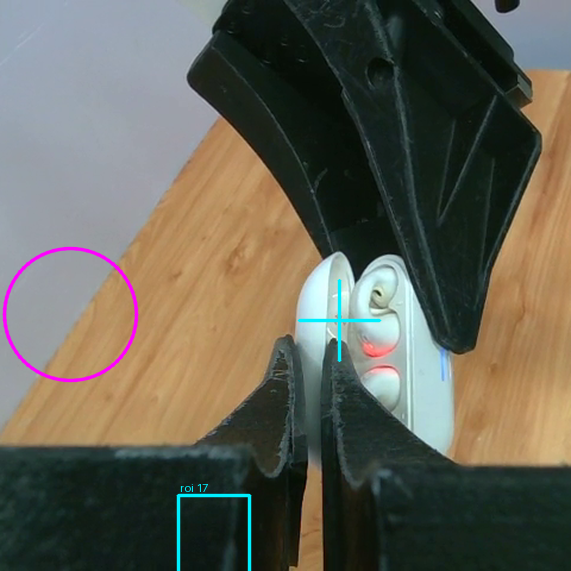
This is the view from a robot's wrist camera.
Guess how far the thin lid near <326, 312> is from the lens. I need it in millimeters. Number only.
143

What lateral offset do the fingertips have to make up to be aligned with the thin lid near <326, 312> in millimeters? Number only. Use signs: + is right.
3

